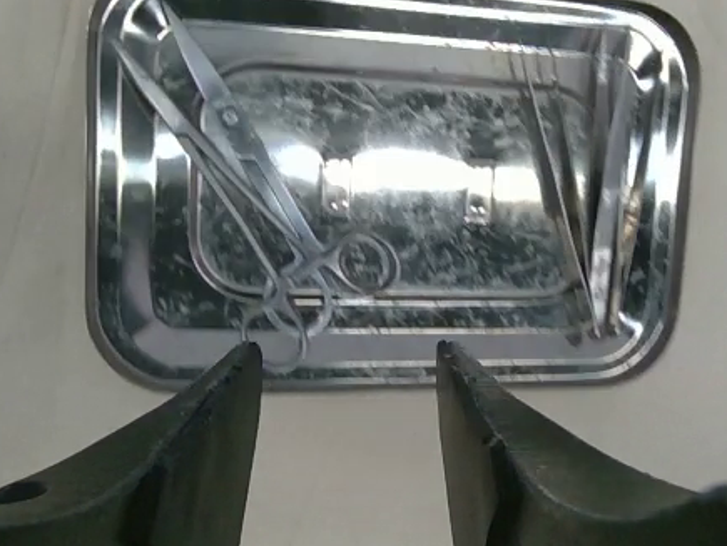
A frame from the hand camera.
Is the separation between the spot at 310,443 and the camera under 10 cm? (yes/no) No
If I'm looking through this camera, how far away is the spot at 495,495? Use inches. About 3.1 in
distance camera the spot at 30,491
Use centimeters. About 7.3 cm
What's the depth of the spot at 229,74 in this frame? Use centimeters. About 24.7 cm
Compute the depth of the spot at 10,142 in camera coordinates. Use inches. About 9.4 in
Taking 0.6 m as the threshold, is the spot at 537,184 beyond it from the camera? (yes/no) No
